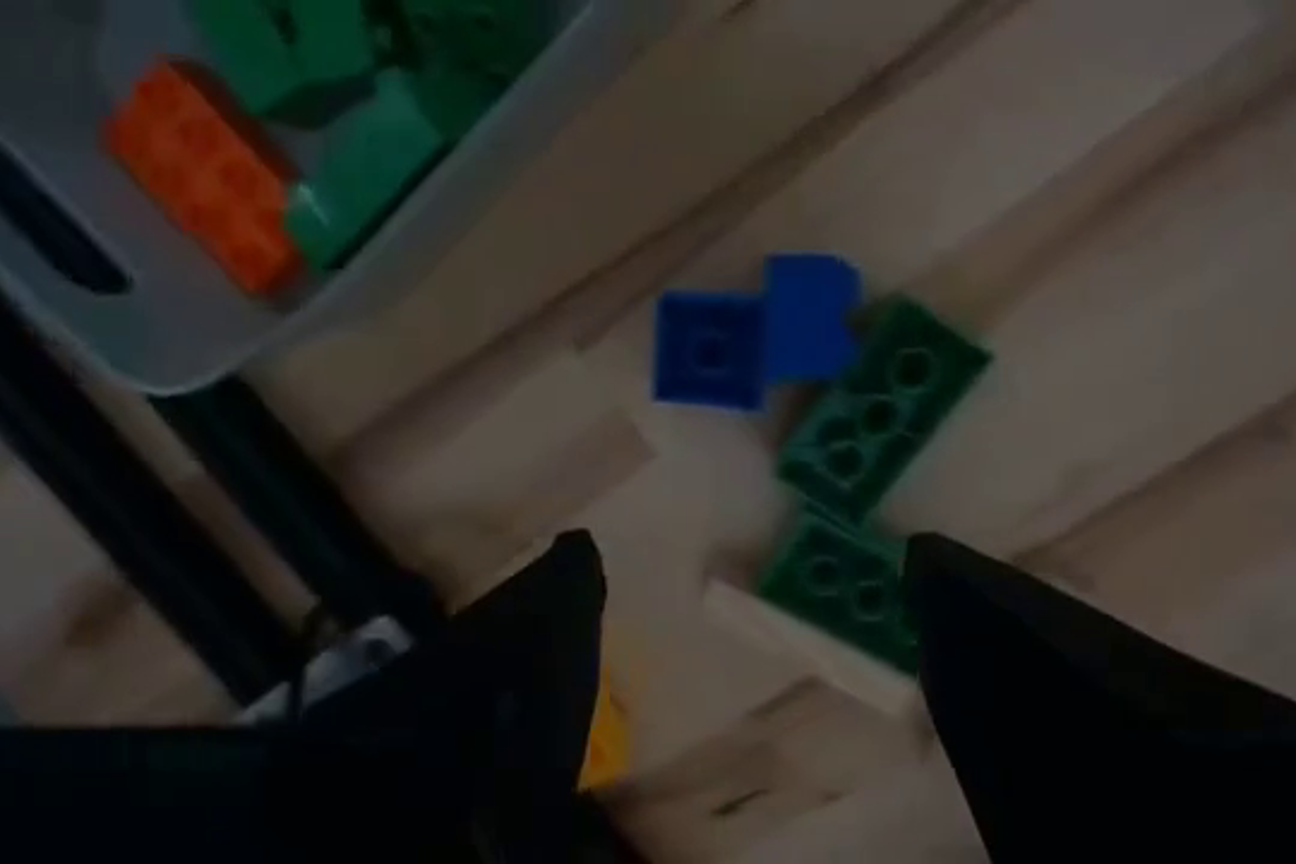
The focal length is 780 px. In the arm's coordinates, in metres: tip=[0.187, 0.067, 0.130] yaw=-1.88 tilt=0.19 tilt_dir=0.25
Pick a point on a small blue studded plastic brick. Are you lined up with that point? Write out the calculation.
Small blue studded plastic brick: pixel (812, 284)
Spot straight below the gripper: (769, 417)
Error right in the image ≈ 0.011 m
Error up in the image ≈ 0.041 m
Image right, in the arm's axes = (cos(yaw), sin(yaw)) = (cos(-1.88), sin(-1.88)) = (-0.304, -0.953)
Image up, in the arm's axes = (-sin(yaw), cos(yaw)) = (0.953, -0.304)
Move = error right × image right + error up × image up = 0.011 × (-0.304, -0.953) + 0.041 × (0.953, -0.304) = (0.036, -0.023) m
Goal = tip + move = (0.187, 0.067) + (0.036, -0.023) = (0.223, 0.044) m
Distance to move = √(0.036² + (-0.023)²) = 0.043 m
Lined up (within 0.02 m)? 0.043 ≥ 0.02, so no
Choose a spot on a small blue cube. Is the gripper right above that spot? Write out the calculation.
Small blue cube: pixel (711, 325)
Spot straight below the gripper: (769, 417)
Error right in the image ≈ -0.016 m
Error up in the image ≈ 0.030 m
Image right, in the arm's axes = (cos(yaw), sin(yaw)) = (cos(-1.88), sin(-1.88)) = (-0.304, -0.953)
Image up, in the arm's axes = (-sin(yaw), cos(yaw)) = (0.953, -0.304)
Move = error right × image right + error up × image up = -0.016 × (-0.304, -0.953) + 0.030 × (0.953, -0.304) = (0.033, 0.006) m
Goal = tip + move = (0.187, 0.067) + (0.033, 0.006) = (0.220, 0.073) m
Distance to move = √(0.033² + 0.006²) = 0.034 m
Lined up (within 0.02 m)? 0.034 ≥ 0.02, so no
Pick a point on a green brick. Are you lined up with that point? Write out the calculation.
Green brick: pixel (870, 423)
Spot straight below the gripper: (769, 417)
Error right in the image ≈ 0.028 m
Error up in the image ≈ 0.003 m
Image right, in the arm's axes = (cos(yaw), sin(yaw)) = (cos(-1.88), sin(-1.88)) = (-0.304, -0.953)
Image up, in the arm's axes = (-sin(yaw), cos(yaw)) = (0.953, -0.304)
Move = error right × image right + error up × image up = 0.028 × (-0.304, -0.953) + 0.003 × (0.953, -0.304) = (-0.006, -0.028) m
Goal = tip + move = (0.187, 0.067) + (-0.006, -0.028) = (0.181, 0.039) m
Distance to move = √((-0.006)² + (-0.028)²) = 0.029 m
Lined up (within 0.02 m)? 0.029 ≥ 0.02, so no
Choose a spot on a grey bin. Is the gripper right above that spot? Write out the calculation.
Grey bin: pixel (32, 63)
Spot straight below the gripper: (769, 417)
Error right in the image ≈ -0.215 m
Error up in the image ≈ 0.105 m
Image right, in the arm's axes = (cos(yaw), sin(yaw)) = (cos(-1.88), sin(-1.88)) = (-0.304, -0.953)
Image up, in the arm's axes = (-sin(yaw), cos(yaw)) = (0.953, -0.304)
Move = error right × image right + error up × image up = -0.215 × (-0.304, -0.953) + 0.105 × (0.953, -0.304) = (0.165, 0.173) m
Goal = tip + move = (0.187, 0.067) + (0.165, 0.173) = (0.352, 0.240) m
Distance to move = √(0.165² + 0.173²) = 0.239 m
Lined up (within 0.02 m)? 0.239 ≥ 0.02, so no
